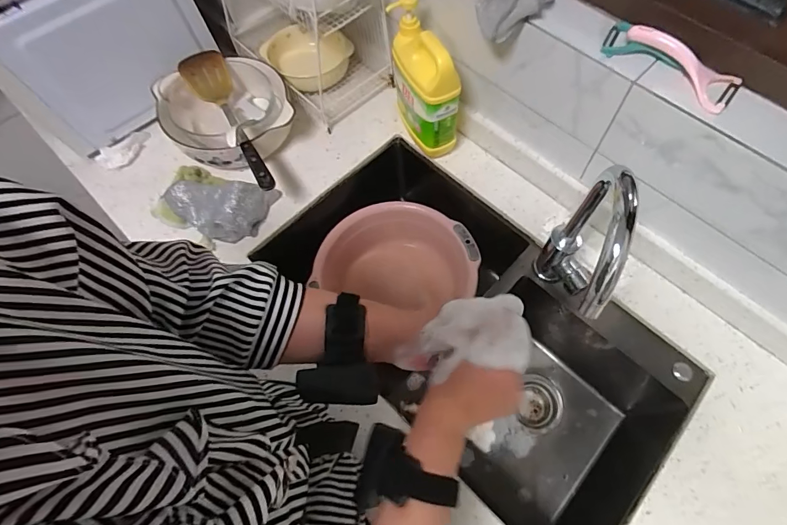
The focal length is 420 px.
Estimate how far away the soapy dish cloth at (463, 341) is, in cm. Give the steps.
Edge pixels: (398, 356), (532, 341)
Actual span: about 12.9 cm
Span in the image = sqrt((532 - 398)^2 + (356 - 341)^2) = 135 px
Depth = focal length * actual span / span in the image = 420 * 12.9 / 135 = 40.1 cm
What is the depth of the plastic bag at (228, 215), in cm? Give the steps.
Edge pixels: (161, 198), (268, 213)
Actual span: about 18.7 cm
Span in the image = sqrt((268 - 161)^2 + (213 - 198)^2) = 108 px
Depth = focal length * actual span / span in the image = 420 * 18.7 / 108 = 72.7 cm
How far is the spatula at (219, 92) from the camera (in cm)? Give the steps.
Edge pixels: (183, 59), (275, 188)
Actual span: about 28.0 cm
Span in the image = sqrt((275 - 183)^2 + (188 - 59)^2) = 158 px
Depth = focal length * actual span / span in the image = 420 * 28.0 / 158 = 74.4 cm
